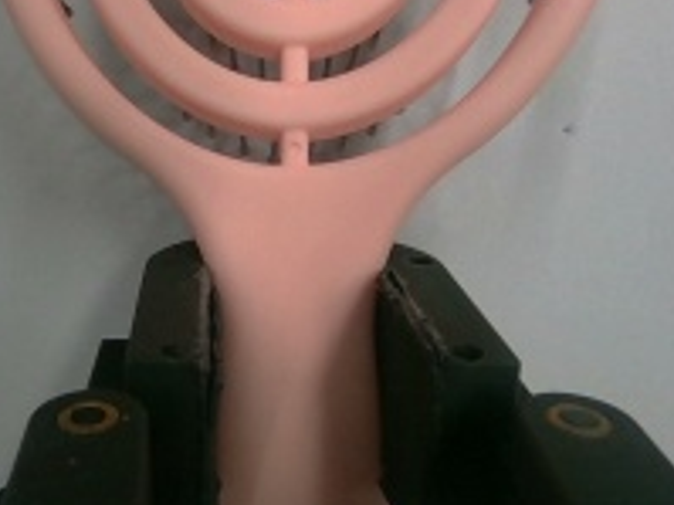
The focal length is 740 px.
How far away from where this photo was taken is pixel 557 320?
0.398 feet

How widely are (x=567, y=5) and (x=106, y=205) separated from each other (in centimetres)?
7.1

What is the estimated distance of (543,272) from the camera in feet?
0.399

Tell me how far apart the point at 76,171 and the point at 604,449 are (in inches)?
3.32

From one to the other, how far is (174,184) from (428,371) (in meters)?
0.033

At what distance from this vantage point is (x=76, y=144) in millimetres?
113

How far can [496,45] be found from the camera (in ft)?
0.348

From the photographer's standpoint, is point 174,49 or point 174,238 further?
point 174,238

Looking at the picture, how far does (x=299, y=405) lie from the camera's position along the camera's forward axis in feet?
0.254

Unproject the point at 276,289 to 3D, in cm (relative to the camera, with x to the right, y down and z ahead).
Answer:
(-0.7, 0.4, 7.9)

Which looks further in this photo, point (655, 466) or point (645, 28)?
point (645, 28)

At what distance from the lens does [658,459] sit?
0.066 metres

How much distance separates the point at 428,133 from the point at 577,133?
55mm

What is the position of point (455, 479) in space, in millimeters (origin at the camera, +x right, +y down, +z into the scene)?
(11, 22, 72)

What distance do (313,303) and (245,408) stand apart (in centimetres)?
1.3

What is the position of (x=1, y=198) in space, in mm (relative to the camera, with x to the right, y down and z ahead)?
(-53, -9, 111)

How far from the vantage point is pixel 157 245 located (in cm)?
11.4

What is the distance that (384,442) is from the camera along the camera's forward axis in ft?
0.265

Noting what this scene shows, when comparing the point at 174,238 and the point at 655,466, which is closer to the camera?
the point at 655,466

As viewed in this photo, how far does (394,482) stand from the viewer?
7.9cm

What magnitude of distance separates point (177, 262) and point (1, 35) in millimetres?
59
